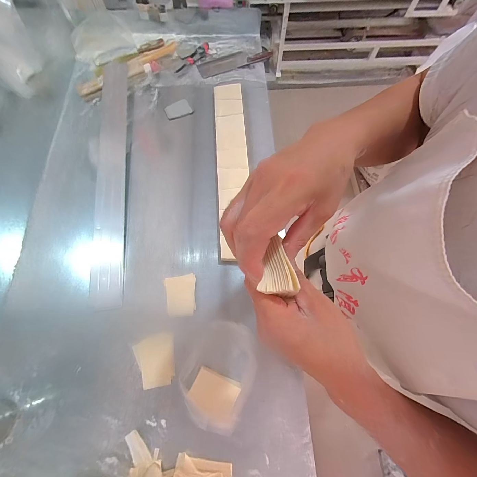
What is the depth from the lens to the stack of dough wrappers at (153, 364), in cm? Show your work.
Edges: (152, 334), (152, 388)
Physical span across the view: about 13.9 cm
Span in the image = 388 - 334 = 54 px
Focal length: about 230 px
Distance = focal length * physical span / span in the image = 230 * 13.9 / 54 = 59.2 cm
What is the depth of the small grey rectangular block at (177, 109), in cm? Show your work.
Edges: (165, 115), (189, 105)
Physical span across the view: about 9.9 cm
Span in the image = sqrt((189 - 165)^2 + (115 - 105)^2) = 26 px
Distance = focal length * physical span / span in the image = 230 * 9.9 / 26 = 87.6 cm
